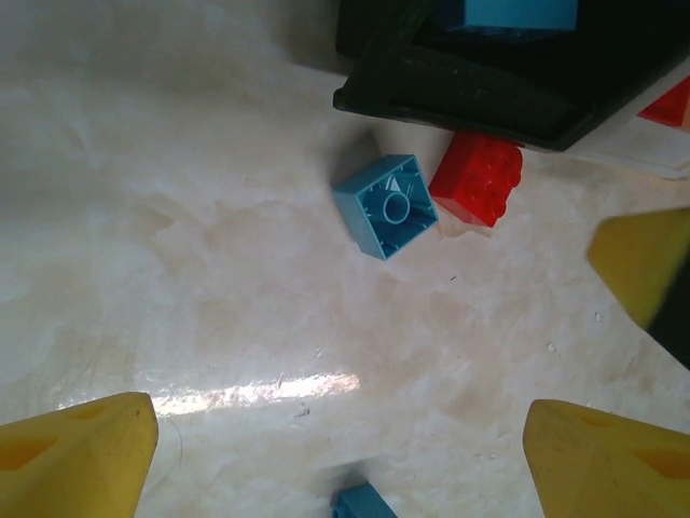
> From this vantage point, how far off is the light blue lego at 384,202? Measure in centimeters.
Maybe 16.9cm.
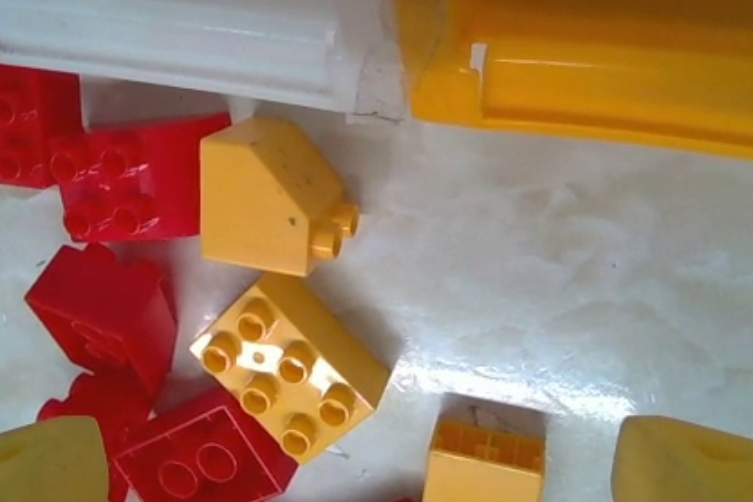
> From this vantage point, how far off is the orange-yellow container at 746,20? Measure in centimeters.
Maybe 15.9cm.
